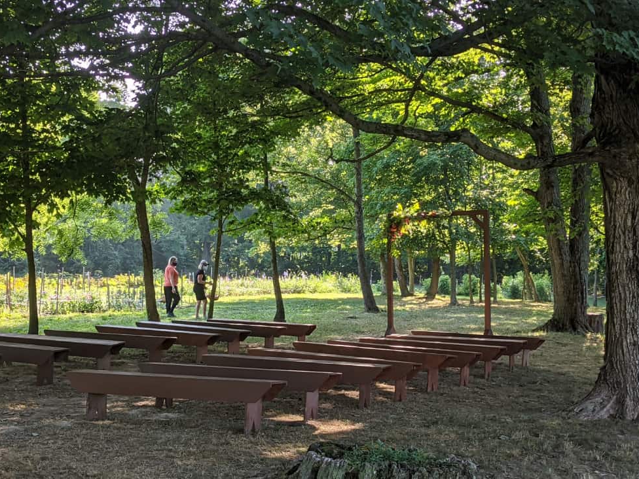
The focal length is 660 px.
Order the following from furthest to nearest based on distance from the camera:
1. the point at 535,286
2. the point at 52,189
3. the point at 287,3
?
the point at 535,286 > the point at 52,189 > the point at 287,3

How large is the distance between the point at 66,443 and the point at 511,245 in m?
23.1

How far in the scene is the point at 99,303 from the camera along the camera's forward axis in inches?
798

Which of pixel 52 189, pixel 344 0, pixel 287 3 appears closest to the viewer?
pixel 344 0

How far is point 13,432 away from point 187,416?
1566 mm

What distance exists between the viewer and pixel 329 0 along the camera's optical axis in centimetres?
638

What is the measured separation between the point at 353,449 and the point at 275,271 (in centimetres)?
1306

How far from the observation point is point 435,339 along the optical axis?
9808mm

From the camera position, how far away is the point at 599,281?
43.7 meters

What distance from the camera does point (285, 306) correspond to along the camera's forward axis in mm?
24611

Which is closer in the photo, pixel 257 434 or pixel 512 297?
pixel 257 434

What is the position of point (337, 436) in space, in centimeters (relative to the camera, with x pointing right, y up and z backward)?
(15, -170, -568)

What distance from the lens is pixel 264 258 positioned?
186 ft

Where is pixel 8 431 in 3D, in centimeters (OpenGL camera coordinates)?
(-270, -167, -563)

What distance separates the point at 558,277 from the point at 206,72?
9527 mm

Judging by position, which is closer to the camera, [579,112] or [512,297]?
[579,112]

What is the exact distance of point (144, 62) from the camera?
25.3ft

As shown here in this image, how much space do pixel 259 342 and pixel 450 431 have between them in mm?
7756

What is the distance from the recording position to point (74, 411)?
652 centimetres

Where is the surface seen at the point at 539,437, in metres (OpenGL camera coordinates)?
(1.92, -1.73, -5.84)

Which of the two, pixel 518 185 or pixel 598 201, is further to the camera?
pixel 518 185

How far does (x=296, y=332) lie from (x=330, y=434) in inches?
200

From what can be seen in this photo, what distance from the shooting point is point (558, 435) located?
5.95m
